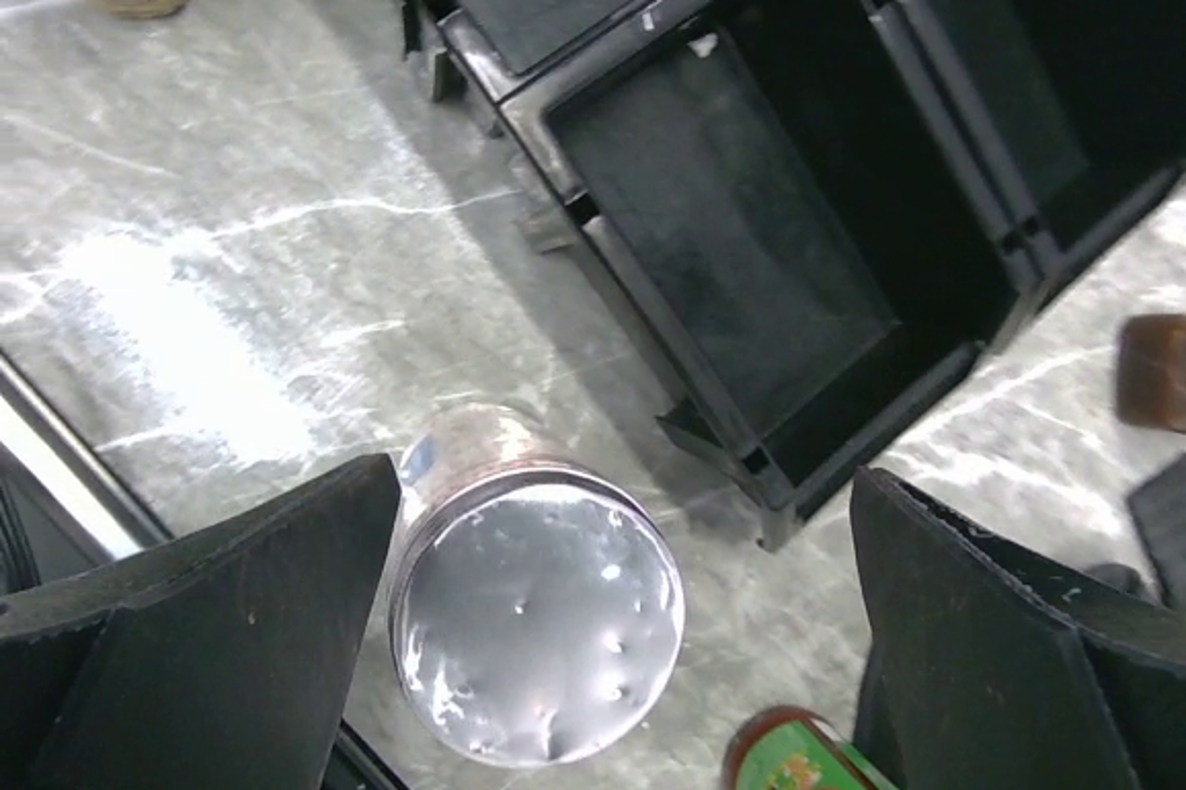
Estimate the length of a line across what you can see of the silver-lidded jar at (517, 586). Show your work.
Actual size: about 5.5 cm
Edges: (394, 577), (682, 600)
Size in pixels = sqrt((682 - 394)^2 + (600 - 577)^2) = 289 px
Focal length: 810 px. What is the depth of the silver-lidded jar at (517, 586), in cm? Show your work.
Depth = focal length * actual size / size in pixels = 810 * 5.5 / 289 = 15.4 cm
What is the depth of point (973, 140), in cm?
25.0
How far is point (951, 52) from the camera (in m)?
0.24
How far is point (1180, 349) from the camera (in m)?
0.34
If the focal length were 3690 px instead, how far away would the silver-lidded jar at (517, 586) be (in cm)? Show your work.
Depth = focal length * actual size / size in pixels = 3690 * 5.5 / 289 = 70.2 cm
